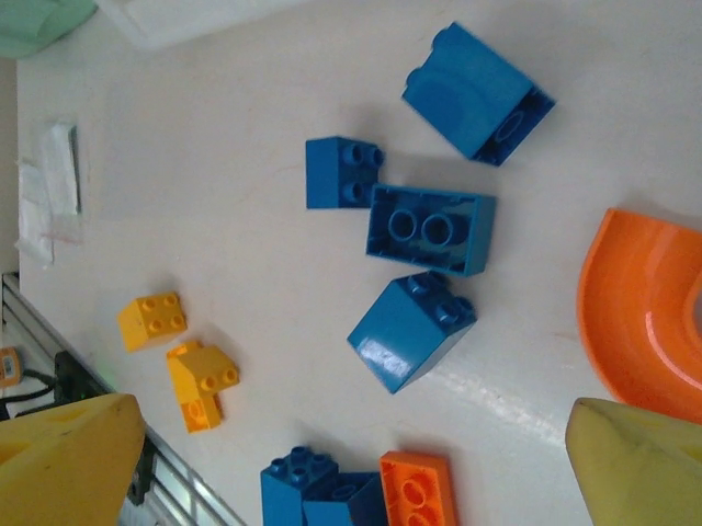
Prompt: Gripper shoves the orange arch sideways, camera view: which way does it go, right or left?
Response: right

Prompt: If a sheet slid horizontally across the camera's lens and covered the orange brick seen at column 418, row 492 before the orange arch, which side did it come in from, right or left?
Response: left

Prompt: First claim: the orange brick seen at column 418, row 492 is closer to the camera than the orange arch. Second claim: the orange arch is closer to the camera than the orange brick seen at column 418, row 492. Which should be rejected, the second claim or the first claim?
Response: the first claim

